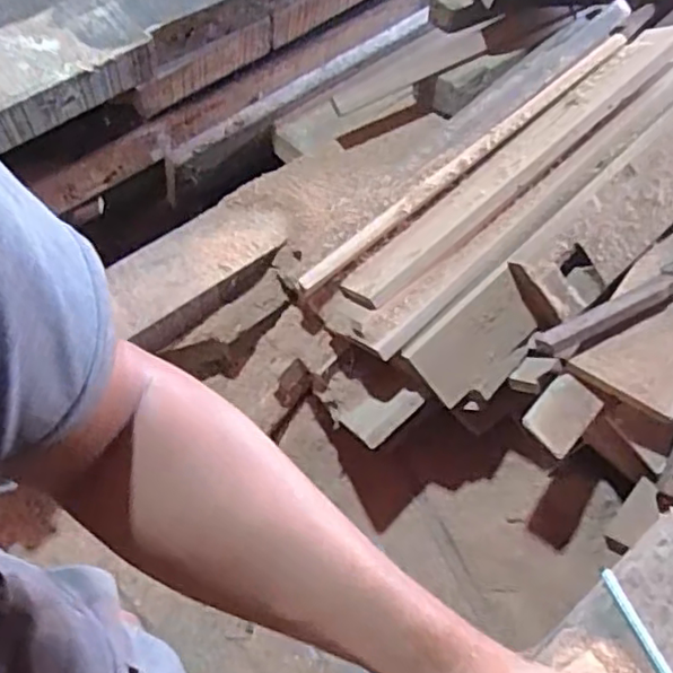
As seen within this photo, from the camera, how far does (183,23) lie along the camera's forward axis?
1.015 m

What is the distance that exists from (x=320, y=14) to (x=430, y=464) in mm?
807

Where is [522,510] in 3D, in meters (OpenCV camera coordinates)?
(0.297, 0.277, 1.146)

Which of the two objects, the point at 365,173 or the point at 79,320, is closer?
the point at 79,320

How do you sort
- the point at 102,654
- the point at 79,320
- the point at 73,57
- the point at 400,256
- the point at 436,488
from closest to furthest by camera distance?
the point at 79,320 < the point at 102,654 < the point at 73,57 < the point at 400,256 < the point at 436,488

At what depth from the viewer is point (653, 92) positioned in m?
1.037

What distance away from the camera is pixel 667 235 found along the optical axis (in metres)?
1.017

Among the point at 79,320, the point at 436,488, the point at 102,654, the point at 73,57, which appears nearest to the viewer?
the point at 79,320

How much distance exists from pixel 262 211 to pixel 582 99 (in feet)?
1.843

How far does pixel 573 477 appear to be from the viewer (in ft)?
3.655

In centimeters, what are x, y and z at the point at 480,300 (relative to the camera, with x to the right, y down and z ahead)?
(20.8, -5.2, 101.2)

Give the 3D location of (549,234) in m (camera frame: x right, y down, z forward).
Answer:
(0.302, -0.146, 0.990)

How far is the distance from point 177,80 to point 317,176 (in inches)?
12.03

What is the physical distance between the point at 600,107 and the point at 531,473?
59.0 centimetres

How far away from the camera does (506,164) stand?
105.8 cm

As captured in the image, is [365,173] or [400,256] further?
[365,173]

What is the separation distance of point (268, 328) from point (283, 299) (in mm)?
56

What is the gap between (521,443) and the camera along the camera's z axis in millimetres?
1188

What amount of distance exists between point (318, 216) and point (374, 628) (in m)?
0.900

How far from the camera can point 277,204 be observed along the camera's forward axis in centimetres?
123.9

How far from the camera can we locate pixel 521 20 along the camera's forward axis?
4.075 feet

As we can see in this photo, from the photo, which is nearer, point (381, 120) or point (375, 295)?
point (375, 295)

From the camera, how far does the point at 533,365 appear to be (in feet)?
3.412
